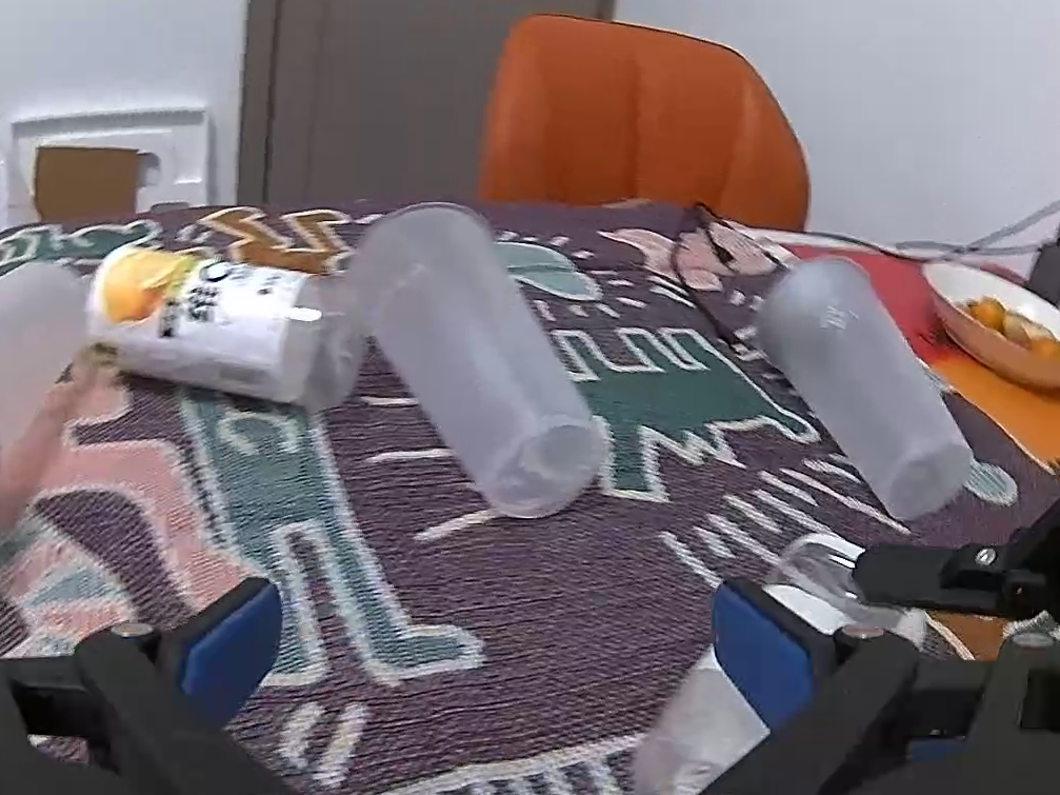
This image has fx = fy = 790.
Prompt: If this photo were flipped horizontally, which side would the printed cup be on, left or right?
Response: right

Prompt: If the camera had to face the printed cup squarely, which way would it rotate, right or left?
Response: left

